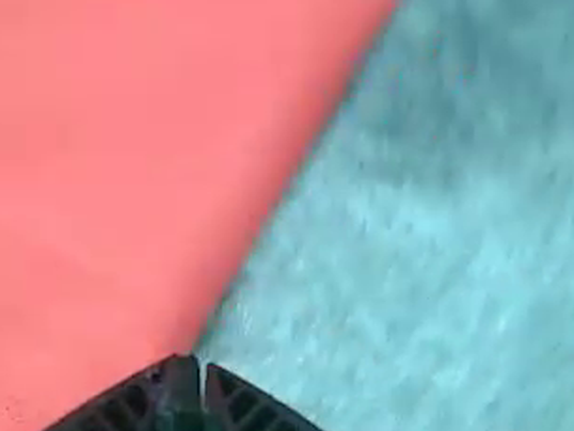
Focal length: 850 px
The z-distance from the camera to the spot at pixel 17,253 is 18 centimetres.
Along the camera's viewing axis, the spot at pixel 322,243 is 18 centimetres out.
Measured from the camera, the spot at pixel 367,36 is 16 centimetres away.
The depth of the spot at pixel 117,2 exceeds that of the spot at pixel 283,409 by 4 centimetres.
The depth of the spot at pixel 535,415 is 19 centimetres.
